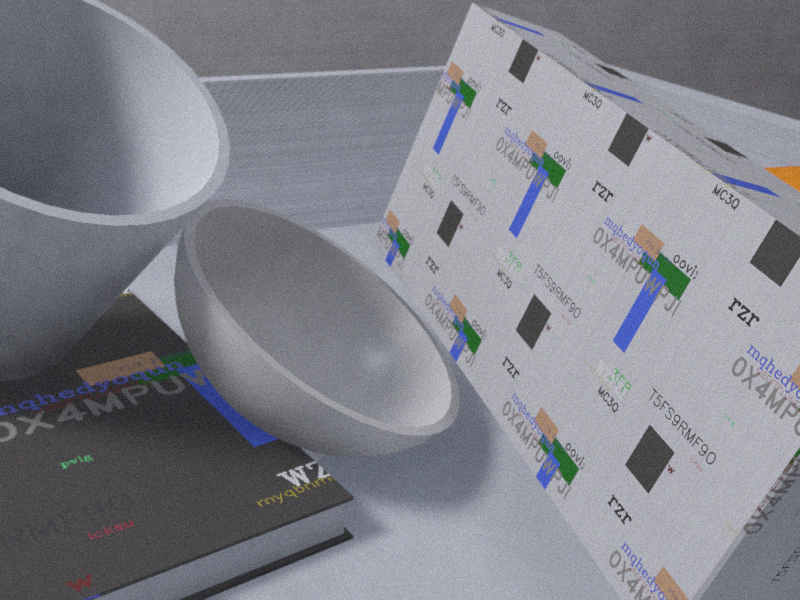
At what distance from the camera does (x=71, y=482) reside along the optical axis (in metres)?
0.234

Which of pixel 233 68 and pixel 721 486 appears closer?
pixel 721 486

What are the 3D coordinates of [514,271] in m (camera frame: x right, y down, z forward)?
(0.030, -0.007, 0.247)

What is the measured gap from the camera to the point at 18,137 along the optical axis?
274 millimetres

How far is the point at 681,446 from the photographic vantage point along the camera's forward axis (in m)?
0.192

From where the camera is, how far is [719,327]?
18.8 centimetres

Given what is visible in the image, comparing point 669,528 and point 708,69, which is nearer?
point 669,528

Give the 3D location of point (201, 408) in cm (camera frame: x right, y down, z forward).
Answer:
(-5.6, 3.1, 26.8)

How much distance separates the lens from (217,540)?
0.704 ft

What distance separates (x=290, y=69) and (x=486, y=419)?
52.9 centimetres

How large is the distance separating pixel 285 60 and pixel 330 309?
1.631 ft

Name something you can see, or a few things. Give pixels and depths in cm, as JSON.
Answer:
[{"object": "bowl", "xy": [307, 335], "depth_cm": 29.7}]

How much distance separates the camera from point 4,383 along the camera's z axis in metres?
0.279

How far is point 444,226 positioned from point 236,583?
11.8 cm

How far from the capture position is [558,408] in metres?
0.226

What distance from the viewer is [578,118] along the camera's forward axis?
23.3 centimetres

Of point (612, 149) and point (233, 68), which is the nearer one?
point (612, 149)
